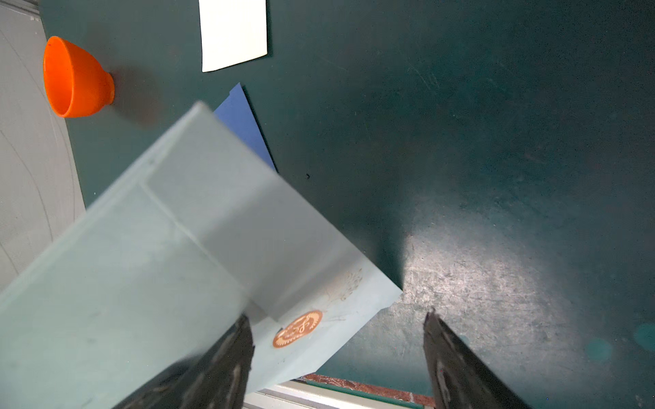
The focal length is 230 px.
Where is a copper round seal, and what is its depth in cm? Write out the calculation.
Pixel: (305, 322)
Edges: (273, 343), (322, 314)
Size in the image = √((322 - 273)² + (343 - 314)²) = 57 px
Real size ≈ 3.2 cm
Distance = focal length × real size / size in the image = 230 × 3.2 / 57 = 12.9 cm
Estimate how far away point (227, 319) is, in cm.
9.1
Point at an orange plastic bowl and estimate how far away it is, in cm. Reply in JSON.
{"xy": [78, 82], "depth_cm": 34.6}
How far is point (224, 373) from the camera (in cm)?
8.2
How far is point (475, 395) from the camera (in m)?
0.07
